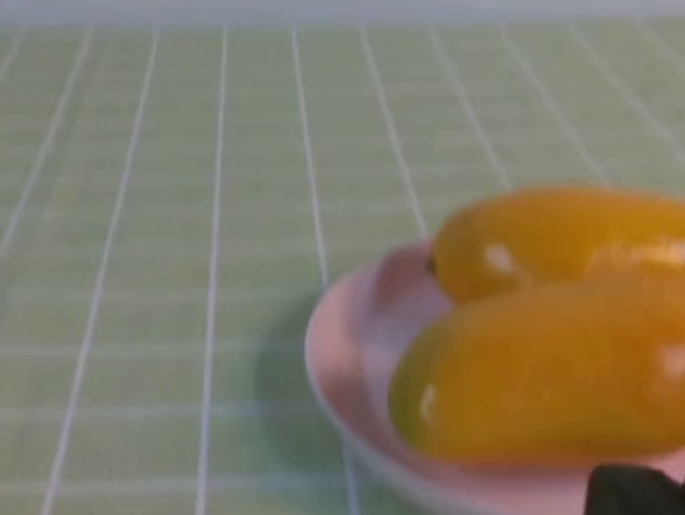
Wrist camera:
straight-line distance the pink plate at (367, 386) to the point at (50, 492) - 11.5 cm.
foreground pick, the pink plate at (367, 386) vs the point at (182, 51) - The pink plate at (367, 386).
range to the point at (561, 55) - 66.4 cm.
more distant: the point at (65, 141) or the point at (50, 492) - The point at (65, 141).
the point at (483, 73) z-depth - 63.6 cm.
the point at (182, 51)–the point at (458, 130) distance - 21.4 cm.
